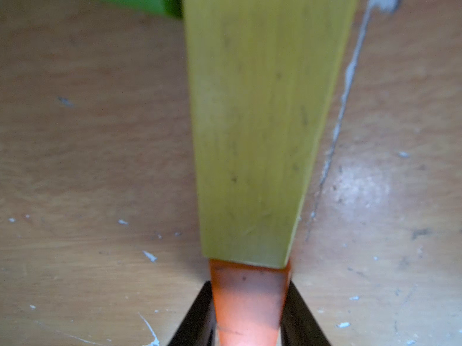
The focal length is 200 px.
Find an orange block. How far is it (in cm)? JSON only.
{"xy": [249, 289], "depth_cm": 7.3}
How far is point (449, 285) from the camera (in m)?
0.09
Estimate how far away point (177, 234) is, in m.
0.08
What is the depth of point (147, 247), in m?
0.09
